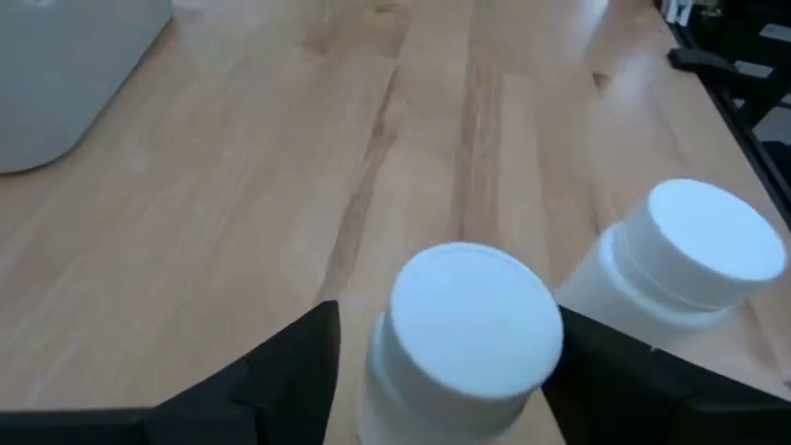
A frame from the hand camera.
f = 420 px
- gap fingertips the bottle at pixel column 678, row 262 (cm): 6.3
